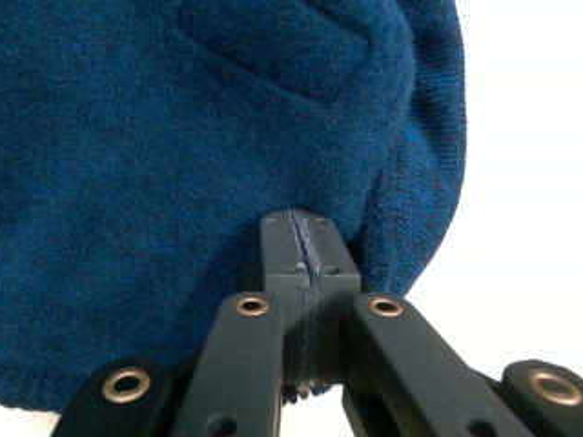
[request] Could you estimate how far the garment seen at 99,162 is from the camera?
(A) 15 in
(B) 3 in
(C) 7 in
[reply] B
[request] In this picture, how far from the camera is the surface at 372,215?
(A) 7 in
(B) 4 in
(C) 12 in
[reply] B
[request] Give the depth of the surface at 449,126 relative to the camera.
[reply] 5 in
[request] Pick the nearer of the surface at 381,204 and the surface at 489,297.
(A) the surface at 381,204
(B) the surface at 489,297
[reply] A
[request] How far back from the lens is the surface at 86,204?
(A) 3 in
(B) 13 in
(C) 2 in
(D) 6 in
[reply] A
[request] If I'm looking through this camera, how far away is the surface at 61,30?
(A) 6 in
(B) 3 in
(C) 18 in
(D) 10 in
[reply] B
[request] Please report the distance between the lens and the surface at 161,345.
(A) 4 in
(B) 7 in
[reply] A
